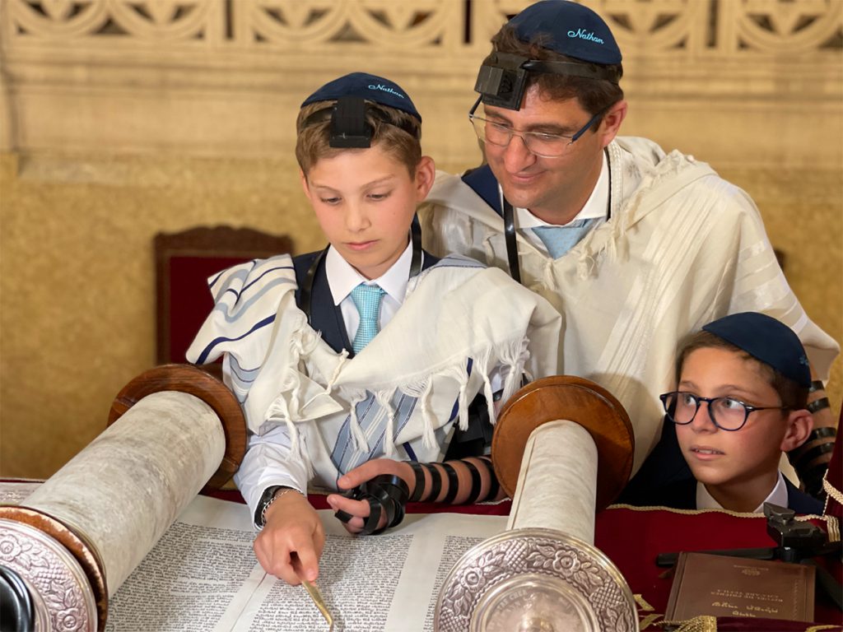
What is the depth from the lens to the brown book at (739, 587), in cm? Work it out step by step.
Opposite edges: (670, 588), (814, 587)
Physical span across the line of sight ≈ 21.9 cm
Span in the image = √((814 - 670)² + (588 - 587)²) = 144 px
Focal length ≈ 1120 px
Depth = focal length · physical span / span in the image = 1120 · 21.9 / 144 = 170.3 cm
